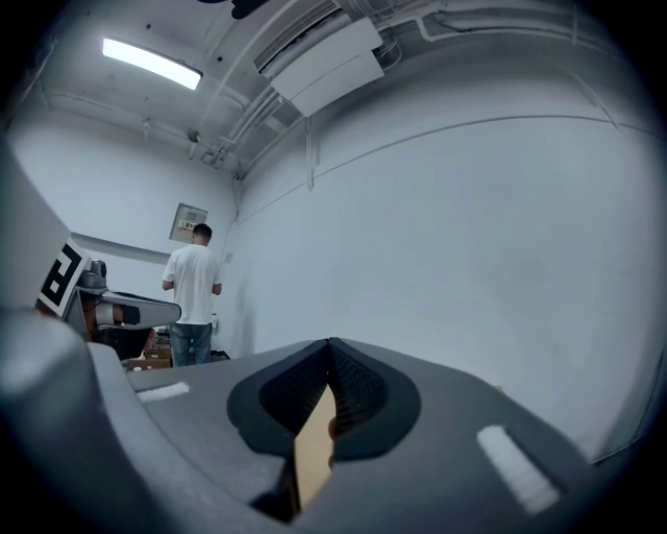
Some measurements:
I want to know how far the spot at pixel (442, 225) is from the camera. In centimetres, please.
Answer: Around 64.1cm.
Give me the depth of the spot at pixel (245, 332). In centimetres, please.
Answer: Around 144.8cm.
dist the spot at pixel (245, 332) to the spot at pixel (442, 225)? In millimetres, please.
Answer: Around 1866mm.
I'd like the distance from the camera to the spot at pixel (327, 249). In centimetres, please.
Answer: Around 100.5cm.
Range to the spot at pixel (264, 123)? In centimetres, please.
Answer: Around 136.2cm.
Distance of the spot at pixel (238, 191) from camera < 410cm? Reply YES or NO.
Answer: YES.
